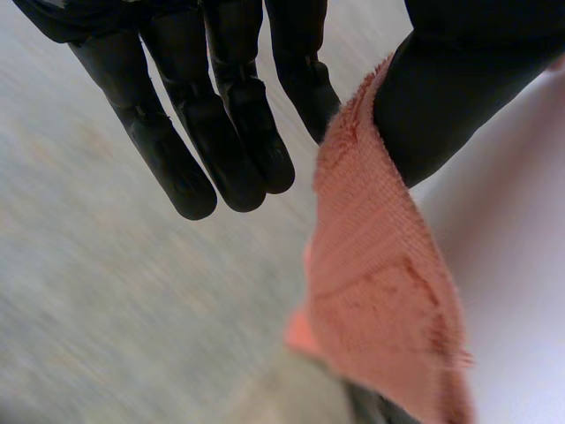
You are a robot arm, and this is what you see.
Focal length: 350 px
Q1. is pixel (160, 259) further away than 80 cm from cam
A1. no

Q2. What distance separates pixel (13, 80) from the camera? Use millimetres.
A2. around 435 mm

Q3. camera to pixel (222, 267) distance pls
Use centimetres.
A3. around 51.7 cm

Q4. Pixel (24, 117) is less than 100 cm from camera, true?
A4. yes

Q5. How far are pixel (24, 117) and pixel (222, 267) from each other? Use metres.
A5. around 0.325 m

